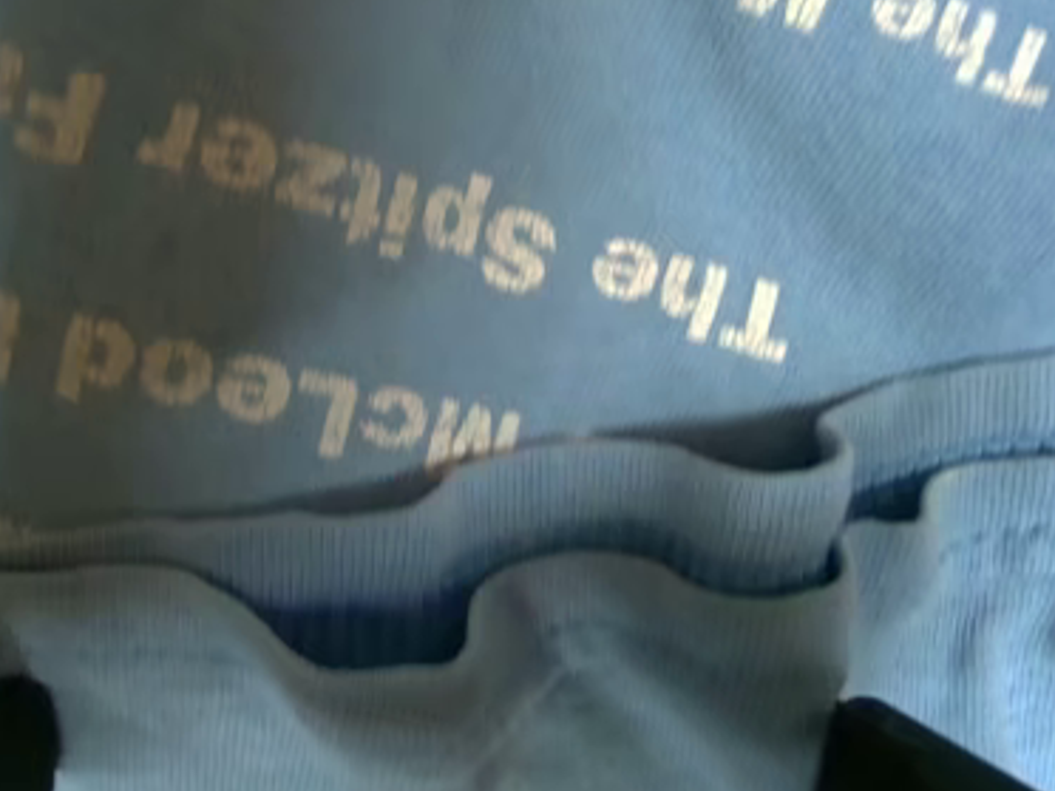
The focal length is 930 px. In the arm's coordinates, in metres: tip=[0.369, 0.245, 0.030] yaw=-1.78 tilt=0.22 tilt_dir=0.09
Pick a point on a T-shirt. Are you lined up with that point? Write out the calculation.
T-shirt: pixel (95, 208)
Going straight down, the gripper lands at: (434, 730)
Offset right in the picture ≈ -0.034 m
Offset up in the picture ≈ 0.052 m
Picture right, in the arm's axes = (cos(yaw), sin(yaw)) = (cos(-1.78), sin(-1.78)) = (-0.208, -0.978)
Picture up, in the arm's axes = (-sin(yaw), cos(yaw)) = (0.978, -0.208)
Move = offset right * picture right + offset up * picture up = -0.034 * (-0.208, -0.978) + 0.052 * (0.978, -0.208) = (0.058, 0.022) m
Target = tip + move = (0.369, 0.245) + (0.058, 0.022) = (0.427, 0.267) m
Length of the move = sqrt(0.058^2 + 0.022^2) = 0.062 m
Lined up (within 0.02 m)? 0.062 >= 0.02, so no
